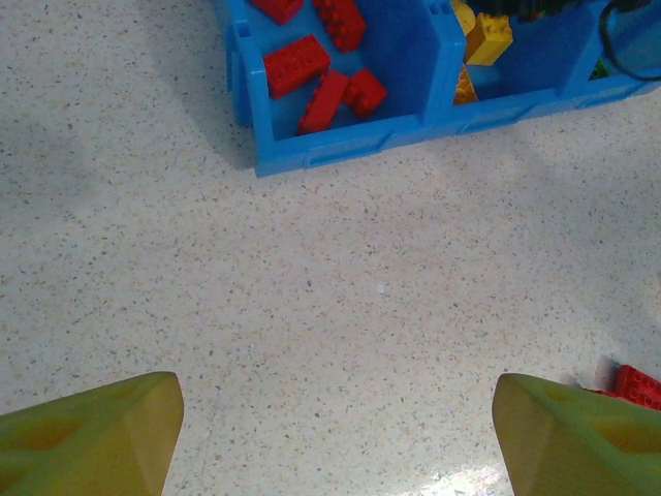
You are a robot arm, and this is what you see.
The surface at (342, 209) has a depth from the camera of 36.2 cm.
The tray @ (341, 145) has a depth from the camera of 32.2 cm.
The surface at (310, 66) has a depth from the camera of 36.3 cm.
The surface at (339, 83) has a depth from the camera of 35.4 cm.
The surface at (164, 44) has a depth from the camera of 35.9 cm.
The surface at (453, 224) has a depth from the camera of 38.5 cm.
